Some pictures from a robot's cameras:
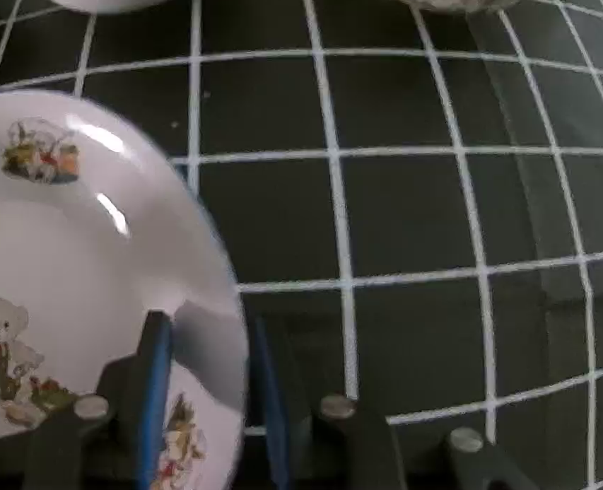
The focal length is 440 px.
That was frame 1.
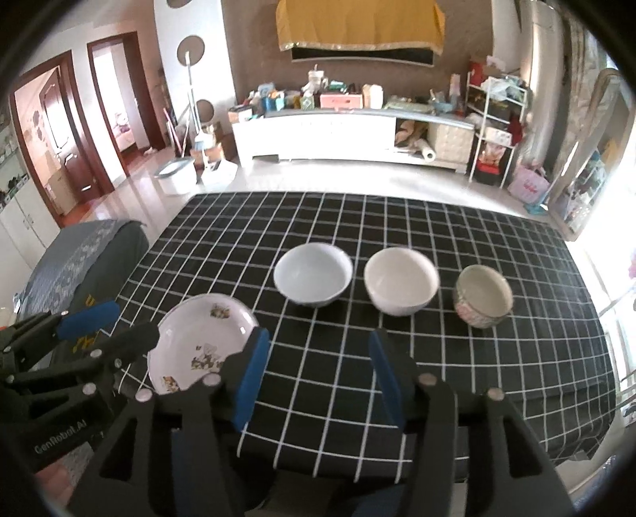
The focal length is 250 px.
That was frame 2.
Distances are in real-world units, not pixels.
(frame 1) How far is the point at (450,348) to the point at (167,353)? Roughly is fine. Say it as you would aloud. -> Nine centimetres
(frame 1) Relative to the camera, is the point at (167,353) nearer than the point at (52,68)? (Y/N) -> Y
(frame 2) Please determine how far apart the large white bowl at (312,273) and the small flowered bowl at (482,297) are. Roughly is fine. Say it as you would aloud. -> Twenty-eight centimetres
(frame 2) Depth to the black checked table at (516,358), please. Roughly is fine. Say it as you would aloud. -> Twenty-eight centimetres
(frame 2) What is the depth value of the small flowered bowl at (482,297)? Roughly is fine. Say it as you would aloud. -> Thirty-two centimetres
